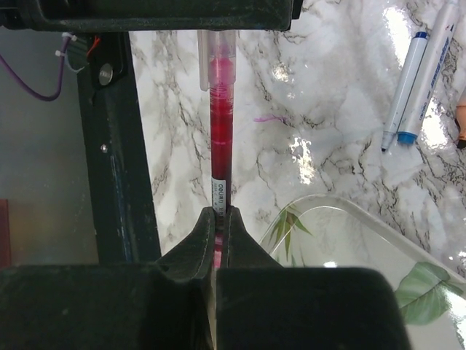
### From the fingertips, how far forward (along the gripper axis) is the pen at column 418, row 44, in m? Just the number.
0.11

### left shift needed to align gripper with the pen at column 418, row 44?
nope

